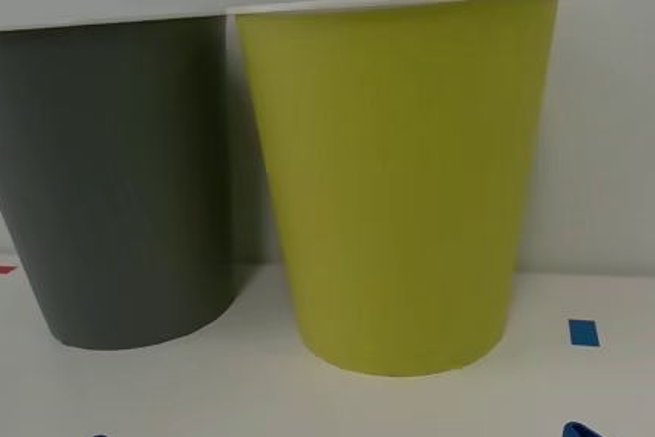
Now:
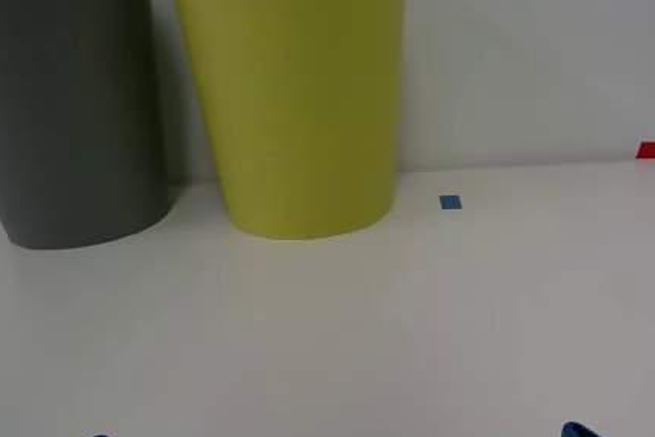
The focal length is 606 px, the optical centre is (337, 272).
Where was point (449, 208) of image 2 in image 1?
[581, 344]
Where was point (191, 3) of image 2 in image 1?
[263, 76]
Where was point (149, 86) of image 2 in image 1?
[219, 162]
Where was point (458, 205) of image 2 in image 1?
[594, 339]
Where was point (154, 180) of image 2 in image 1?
[216, 270]
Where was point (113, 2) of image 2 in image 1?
[176, 67]
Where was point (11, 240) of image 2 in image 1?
[54, 324]
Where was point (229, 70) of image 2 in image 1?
[305, 161]
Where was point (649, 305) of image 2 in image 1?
out of view
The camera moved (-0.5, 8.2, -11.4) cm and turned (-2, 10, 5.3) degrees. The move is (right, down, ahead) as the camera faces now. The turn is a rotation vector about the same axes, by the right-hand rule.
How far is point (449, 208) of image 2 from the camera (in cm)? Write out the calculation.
Match in image 1: (581, 344)
Lens distortion: small
With the camera's turn undone = (581, 344) rotated by (2, -10, -5.3) degrees = (469, 303)
Disparity in y = 303 − 208 = 95 px
Pixels from centre = 303 − 272 = 31 px
Depth = (focal length × move down − pixels from centre × move ahead) / disparity = (606 × 8.2 − 31 × (-11.4)) / 95 = (4969.2 − (-353.4)) / 95 = 5322.6 / 95 = 56.0 cm
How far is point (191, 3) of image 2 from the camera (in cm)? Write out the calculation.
Match in image 1: (263, 76)
Lens distortion: small
With the camera's turn undone = (263, 76) rotated by (2, -10, -5.3) degrees = (131, 57)
Disparity in x = 131 − 191 = -60 px
Pixels from centre = 131 − 337 = -206 px
Depth = (focal length × move right − pixels from centre × move ahead) / disparity = (606 × (-0.5) − (-206) × (-11.4)) / (-60) = (-303 − 2348.4) / (-60) = -2651.4 / (-60) = 44.2 cm
